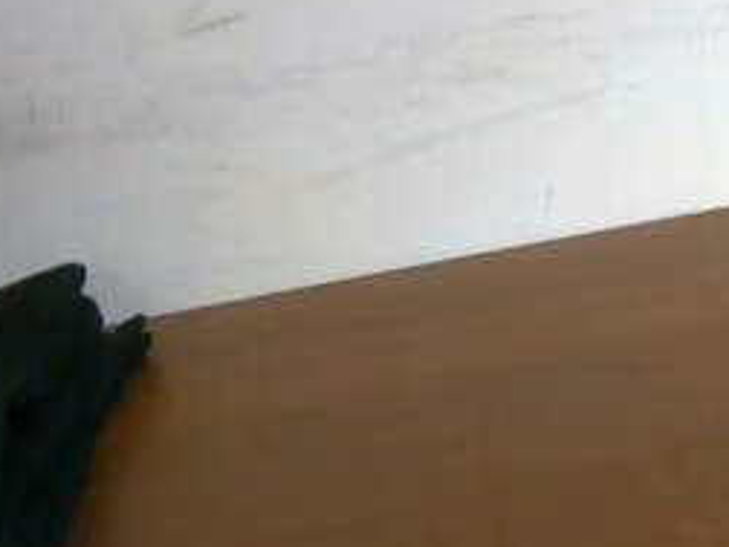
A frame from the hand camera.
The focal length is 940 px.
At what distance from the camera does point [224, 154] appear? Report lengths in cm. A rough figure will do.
62 centimetres
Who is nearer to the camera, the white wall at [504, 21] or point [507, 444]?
point [507, 444]
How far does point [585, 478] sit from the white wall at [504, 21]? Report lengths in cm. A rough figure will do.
31 centimetres
